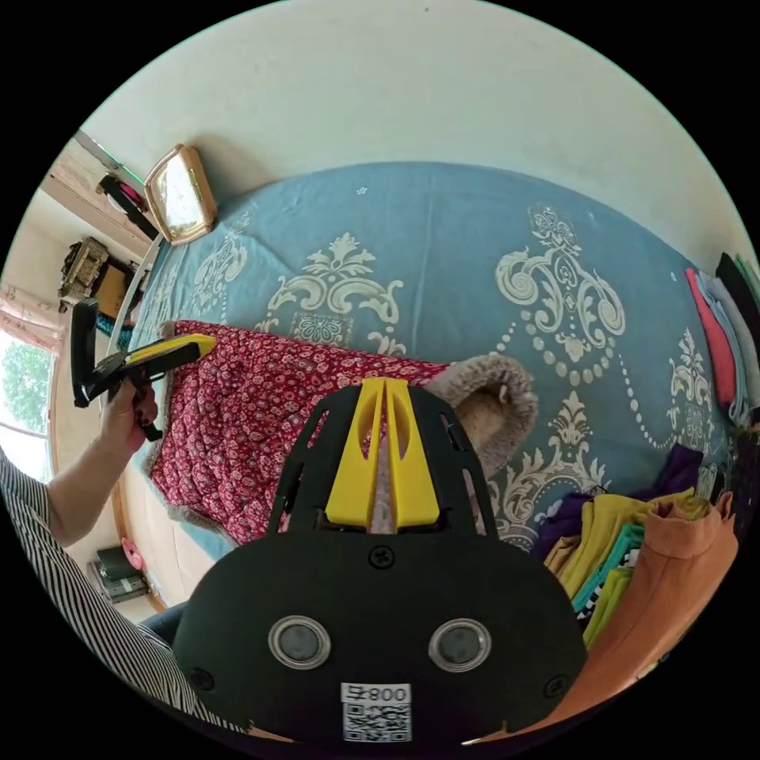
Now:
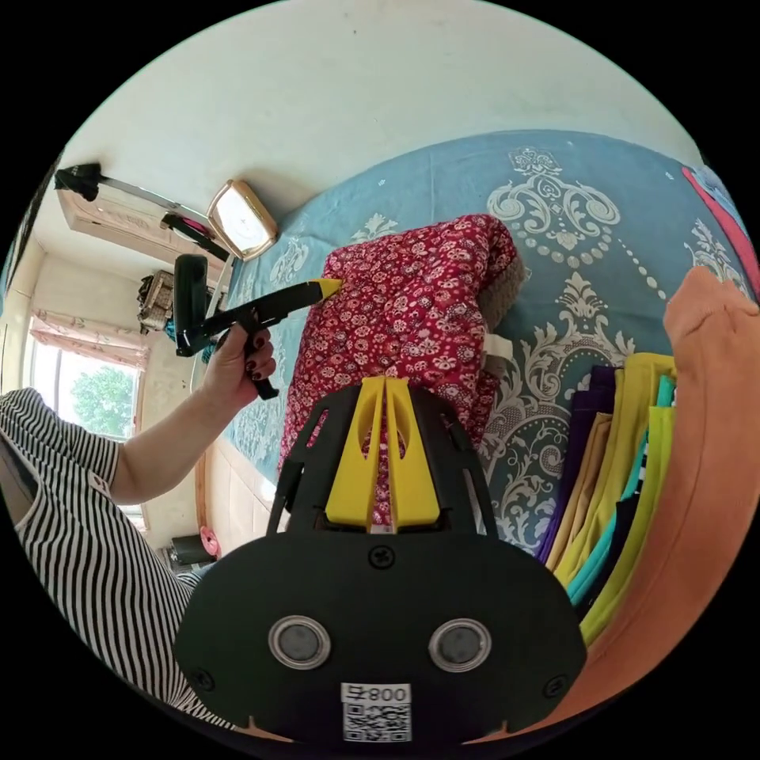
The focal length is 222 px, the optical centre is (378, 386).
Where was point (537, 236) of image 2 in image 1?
[545, 336]
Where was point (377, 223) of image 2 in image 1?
[346, 249]
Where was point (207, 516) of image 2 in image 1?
[125, 524]
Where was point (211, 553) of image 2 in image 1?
[137, 567]
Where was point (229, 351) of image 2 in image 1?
moved
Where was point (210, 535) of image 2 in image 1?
[133, 548]
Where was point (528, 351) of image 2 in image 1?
[511, 478]
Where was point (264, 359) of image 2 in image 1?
moved
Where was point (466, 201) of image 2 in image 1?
[471, 257]
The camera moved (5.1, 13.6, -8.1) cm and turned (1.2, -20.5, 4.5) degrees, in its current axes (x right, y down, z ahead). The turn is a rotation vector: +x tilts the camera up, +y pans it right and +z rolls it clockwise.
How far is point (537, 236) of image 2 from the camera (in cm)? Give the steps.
Match in image 1: (545, 336)
Lens distortion: too large to triangulate
Depth by eye: about 22.9 cm
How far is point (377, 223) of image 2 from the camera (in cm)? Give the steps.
Match in image 1: (346, 249)
Lens distortion: too large to triangulate
Depth by eye: about 41.4 cm
